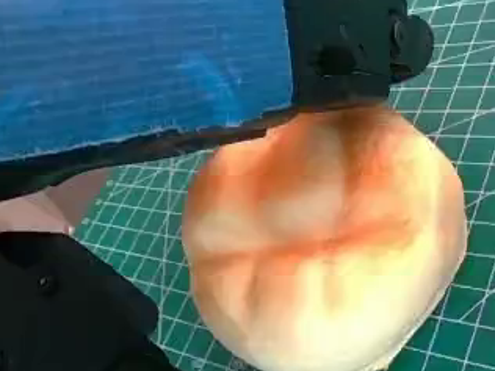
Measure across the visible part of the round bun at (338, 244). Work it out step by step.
Actual size ~ 7.1 cm
Edge pixels: (190, 269), (465, 224)
Size in pixels = sqrt((465 - 190)**2 + (269 - 224)**2) = 279 px
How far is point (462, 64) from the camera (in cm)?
20.5
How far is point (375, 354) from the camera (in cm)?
14.6
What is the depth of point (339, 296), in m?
0.138
